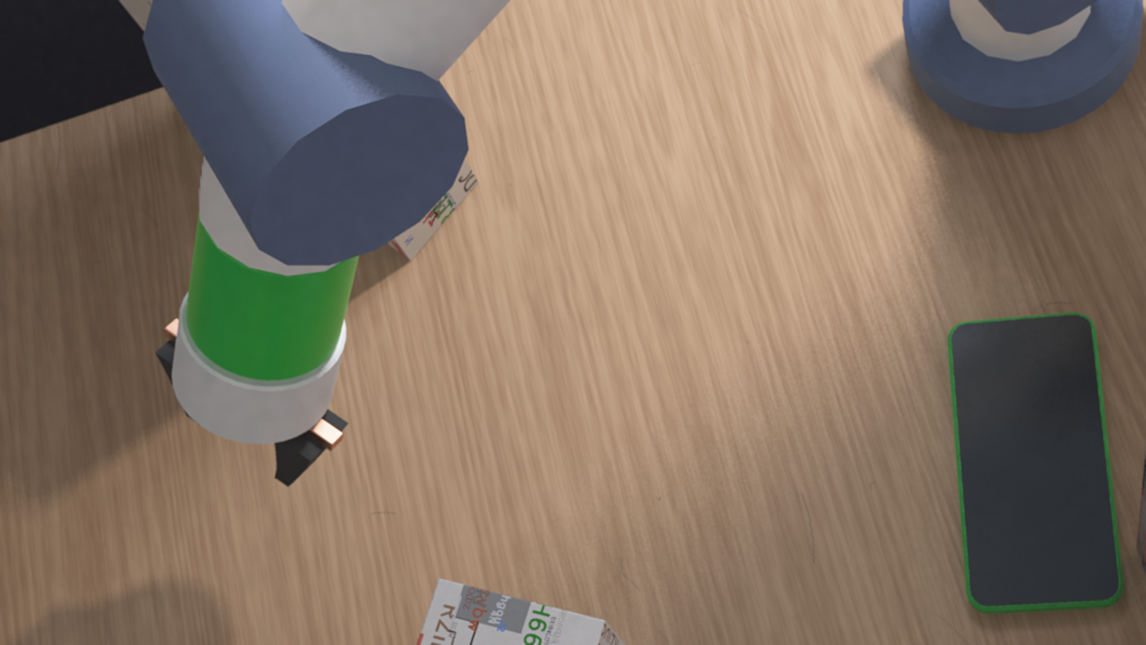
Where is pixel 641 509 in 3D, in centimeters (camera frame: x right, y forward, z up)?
(3.5, 99.6, -9.6)

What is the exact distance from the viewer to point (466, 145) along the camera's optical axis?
2.532ft

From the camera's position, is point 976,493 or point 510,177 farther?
point 510,177

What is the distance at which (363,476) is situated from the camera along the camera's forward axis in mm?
1040

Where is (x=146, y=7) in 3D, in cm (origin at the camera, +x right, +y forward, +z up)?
(-21.8, 99.4, 16.1)

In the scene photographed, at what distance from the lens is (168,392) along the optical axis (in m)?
1.089

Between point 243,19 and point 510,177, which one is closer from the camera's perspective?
point 243,19

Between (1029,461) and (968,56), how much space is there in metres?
0.217

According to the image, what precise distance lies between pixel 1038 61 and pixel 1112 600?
280 mm

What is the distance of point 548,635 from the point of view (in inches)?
30.56

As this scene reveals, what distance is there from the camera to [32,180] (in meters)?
1.170

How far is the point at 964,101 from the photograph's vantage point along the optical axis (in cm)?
101.5

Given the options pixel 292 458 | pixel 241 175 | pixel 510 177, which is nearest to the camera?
pixel 241 175

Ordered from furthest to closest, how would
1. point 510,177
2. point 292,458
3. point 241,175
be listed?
point 510,177, point 292,458, point 241,175

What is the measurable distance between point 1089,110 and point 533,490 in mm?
352

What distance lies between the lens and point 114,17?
1335 mm

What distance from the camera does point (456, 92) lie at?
112.4 centimetres

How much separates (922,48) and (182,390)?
424 millimetres

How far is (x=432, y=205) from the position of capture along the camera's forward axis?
792 mm

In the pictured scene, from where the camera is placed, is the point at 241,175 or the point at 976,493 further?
the point at 976,493

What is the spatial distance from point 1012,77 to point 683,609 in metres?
0.322

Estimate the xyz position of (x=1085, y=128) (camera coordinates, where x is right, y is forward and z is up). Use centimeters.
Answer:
(26.9, 102.3, 10.2)

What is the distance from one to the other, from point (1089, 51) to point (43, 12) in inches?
27.59
